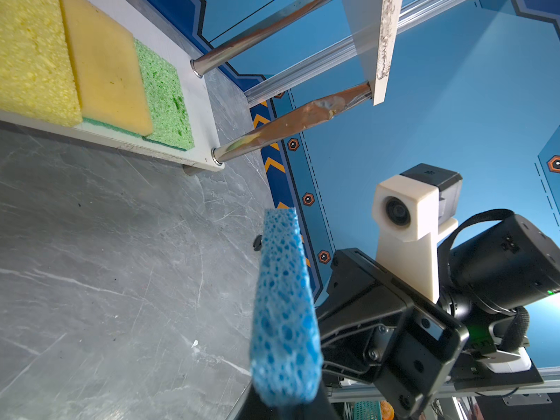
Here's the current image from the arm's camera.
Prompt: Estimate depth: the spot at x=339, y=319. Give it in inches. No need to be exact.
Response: 6 inches.

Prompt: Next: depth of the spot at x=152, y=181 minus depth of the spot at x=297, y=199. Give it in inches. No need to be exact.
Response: -20 inches.

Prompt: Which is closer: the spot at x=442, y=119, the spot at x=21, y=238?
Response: The spot at x=21, y=238.

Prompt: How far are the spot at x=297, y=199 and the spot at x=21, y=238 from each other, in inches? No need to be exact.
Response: 28 inches.

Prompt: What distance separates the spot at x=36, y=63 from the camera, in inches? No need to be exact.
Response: 7 inches.

